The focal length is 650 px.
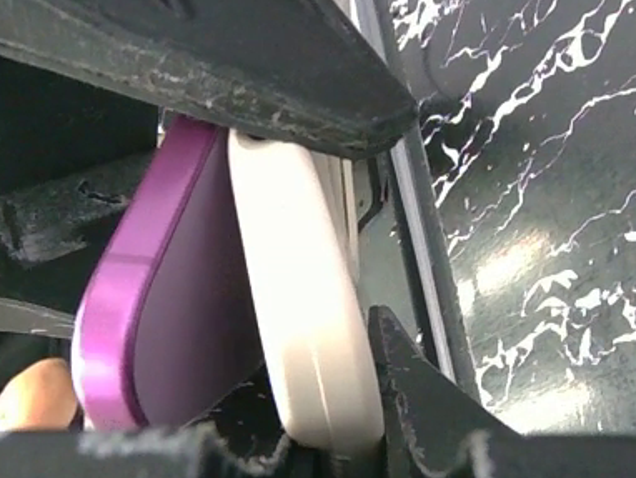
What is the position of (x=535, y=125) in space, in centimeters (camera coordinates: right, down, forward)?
(11.5, -6.0, 33.6)

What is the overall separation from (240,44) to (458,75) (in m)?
0.336

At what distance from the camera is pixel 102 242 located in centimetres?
16.5

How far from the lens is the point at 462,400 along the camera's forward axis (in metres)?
0.086

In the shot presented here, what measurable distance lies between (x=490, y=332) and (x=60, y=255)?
249mm

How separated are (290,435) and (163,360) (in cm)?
1.9

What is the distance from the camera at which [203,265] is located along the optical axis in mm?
92

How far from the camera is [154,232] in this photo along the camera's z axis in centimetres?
8.6

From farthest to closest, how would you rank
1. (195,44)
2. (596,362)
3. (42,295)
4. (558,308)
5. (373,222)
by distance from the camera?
(373,222)
(558,308)
(596,362)
(42,295)
(195,44)

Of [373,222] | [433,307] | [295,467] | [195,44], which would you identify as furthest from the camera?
[373,222]

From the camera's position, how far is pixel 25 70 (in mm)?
147

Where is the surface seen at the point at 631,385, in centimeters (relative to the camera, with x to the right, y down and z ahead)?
(13.1, 6.1, 26.4)

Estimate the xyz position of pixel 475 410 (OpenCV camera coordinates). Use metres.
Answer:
(0.020, 0.022, 0.083)

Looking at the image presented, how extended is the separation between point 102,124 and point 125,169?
1.5 centimetres

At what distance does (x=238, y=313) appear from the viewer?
101 millimetres

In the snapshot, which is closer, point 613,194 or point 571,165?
point 613,194

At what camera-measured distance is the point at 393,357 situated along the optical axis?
10.5 cm

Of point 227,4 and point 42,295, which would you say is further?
point 42,295

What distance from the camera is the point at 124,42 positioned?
89mm

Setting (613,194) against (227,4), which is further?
(613,194)

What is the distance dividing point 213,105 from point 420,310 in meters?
0.336

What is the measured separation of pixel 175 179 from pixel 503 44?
323 mm

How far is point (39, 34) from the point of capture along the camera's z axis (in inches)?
3.56
